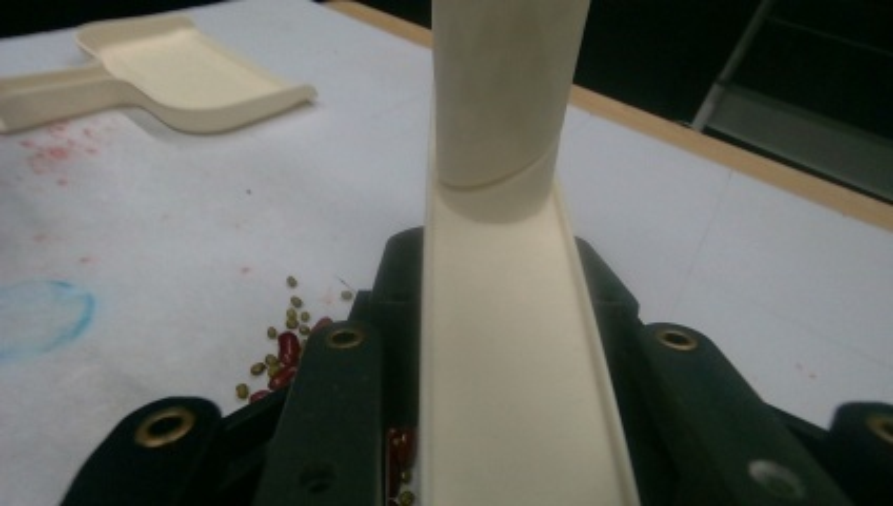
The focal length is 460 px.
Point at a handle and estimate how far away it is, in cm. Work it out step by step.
Pixel: (47, 98)
Endpoints: (57, 72), (64, 116)
Size in pixels = sqrt((64 - 57)^2 + (116 - 72)^2) = 45 px
Actual size ≈ 2.8 cm
Distance = focal length * actual size / size in pixels = 460 * 2.8 / 45 = 28.6 cm
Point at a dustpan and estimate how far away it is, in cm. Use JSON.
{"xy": [163, 68], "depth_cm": 35.8}
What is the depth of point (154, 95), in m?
0.289
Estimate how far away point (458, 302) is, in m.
0.081
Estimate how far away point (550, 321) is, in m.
0.078
